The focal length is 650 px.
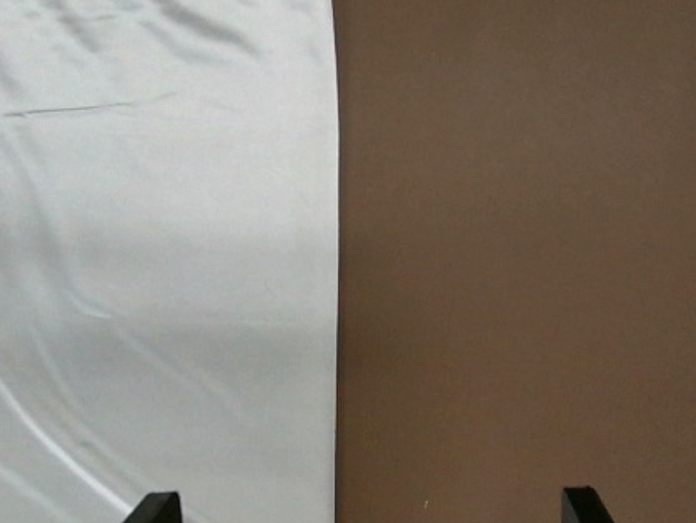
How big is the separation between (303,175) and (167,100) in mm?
142

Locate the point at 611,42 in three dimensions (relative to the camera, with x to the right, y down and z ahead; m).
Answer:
(0.241, -0.200, 0.565)

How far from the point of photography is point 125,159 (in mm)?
625

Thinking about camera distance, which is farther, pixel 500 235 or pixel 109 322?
pixel 109 322

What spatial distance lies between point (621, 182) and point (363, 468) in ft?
1.239

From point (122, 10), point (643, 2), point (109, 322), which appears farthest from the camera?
point (109, 322)

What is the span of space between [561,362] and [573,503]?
19.88 inches

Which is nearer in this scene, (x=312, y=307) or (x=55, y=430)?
(x=312, y=307)

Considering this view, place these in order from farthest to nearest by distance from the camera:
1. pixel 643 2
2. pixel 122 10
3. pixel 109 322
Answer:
pixel 109 322 → pixel 122 10 → pixel 643 2

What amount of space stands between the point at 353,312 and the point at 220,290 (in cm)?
12.9

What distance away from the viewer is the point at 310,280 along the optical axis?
625 millimetres

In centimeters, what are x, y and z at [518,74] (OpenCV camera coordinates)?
(15.7, -17.2, 57.8)

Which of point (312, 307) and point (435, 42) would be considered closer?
point (435, 42)

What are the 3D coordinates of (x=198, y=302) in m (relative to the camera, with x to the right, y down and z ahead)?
(-0.142, 0.039, 0.638)

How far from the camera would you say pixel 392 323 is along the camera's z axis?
62.4 cm

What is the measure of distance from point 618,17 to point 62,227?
55.4 centimetres

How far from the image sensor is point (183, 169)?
0.621 metres

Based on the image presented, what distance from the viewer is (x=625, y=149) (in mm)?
578

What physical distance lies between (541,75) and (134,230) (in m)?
0.409

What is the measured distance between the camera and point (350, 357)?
0.633 meters

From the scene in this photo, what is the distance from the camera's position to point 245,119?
0.608 m

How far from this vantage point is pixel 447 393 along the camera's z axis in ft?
2.064

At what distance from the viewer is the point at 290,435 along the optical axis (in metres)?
0.650
